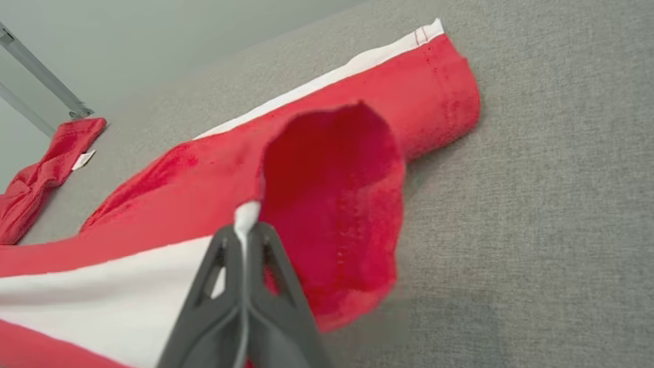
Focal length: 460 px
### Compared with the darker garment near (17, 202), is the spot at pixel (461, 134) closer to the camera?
Yes.

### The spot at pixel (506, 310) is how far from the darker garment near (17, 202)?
Roughly 51.0 cm.

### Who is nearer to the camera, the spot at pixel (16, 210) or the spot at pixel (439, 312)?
The spot at pixel (439, 312).

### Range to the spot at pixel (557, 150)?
Roughly 23.1 cm.

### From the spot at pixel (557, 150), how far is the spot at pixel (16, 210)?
Roughly 51.0 cm.

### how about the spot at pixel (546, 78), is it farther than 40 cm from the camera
No.

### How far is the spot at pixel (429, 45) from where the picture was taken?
Roughly 30.3 cm.

